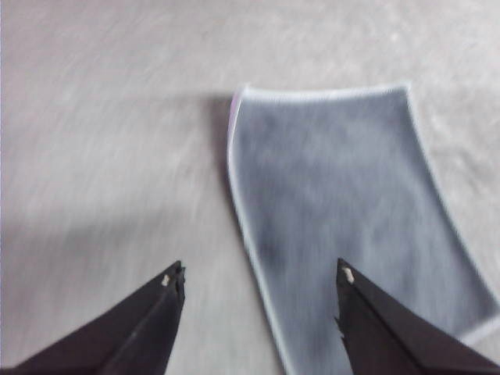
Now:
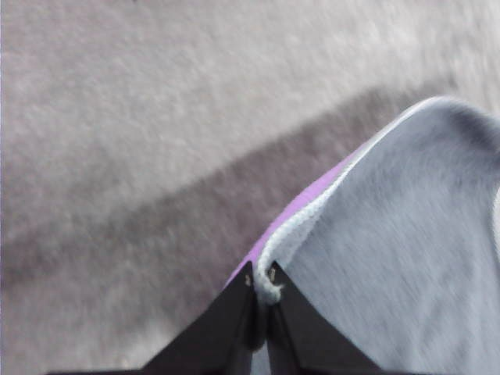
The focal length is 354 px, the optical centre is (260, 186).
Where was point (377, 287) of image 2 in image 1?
[334, 191]
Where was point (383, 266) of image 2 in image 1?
[338, 181]
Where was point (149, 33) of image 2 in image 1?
[212, 55]
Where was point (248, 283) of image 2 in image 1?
on the gripper
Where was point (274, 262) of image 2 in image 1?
on the gripper
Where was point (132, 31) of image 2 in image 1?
[206, 53]
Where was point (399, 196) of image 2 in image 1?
[349, 148]
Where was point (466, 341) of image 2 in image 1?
[408, 245]
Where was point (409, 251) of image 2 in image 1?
[358, 179]
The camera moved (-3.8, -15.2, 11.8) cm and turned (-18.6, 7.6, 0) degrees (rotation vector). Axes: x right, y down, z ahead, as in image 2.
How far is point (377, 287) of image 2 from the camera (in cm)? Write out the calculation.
Same point in image 1: (334, 191)
Lens distortion: small
Without the rotation = (334, 191) rotated by (18.6, -7.6, 0) degrees = (288, 73)
Shift in y = 73 − 287 = -214 px
Pixels from centre = 73 − 186 = -113 px
Depth = (focal length × move down − pixels from centre × move ahead) / shift = (354 × (-15.2) − (-113) × 11.8) / (-214) = (-5380.8 − (-1333.4)) / (-214) = -4047.4 / (-214) = 18.9 cm
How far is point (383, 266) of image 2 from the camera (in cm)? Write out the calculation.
Same point in image 1: (338, 181)
Lens distortion: small
Without the rotation = (338, 181) rotated by (18.6, -7.6, 0) degrees = (293, 62)
Shift in y = 62 − 266 = -204 px
Pixels from centre = 62 − 186 = -124 px
Depth = (focal length × move down − pixels from centre × move ahead) / shift = (354 × (-15.2) − (-124) × 11.8) / (-204) = (-5380.8 − (-1463.2)) / (-204) = -3917.6 / (-204) = 19.2 cm
